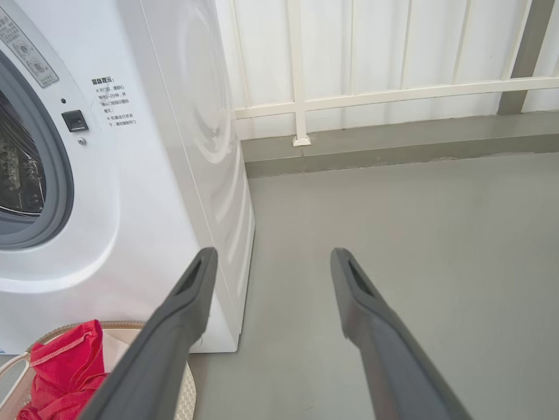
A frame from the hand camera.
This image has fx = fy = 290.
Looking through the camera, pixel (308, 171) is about 117.7cm away.
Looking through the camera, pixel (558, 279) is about 62.5cm away.
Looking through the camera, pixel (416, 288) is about 65.5cm away.
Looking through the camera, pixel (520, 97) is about 122.9cm away.
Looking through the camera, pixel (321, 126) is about 133.0cm away.
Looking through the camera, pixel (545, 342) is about 51.9cm away.
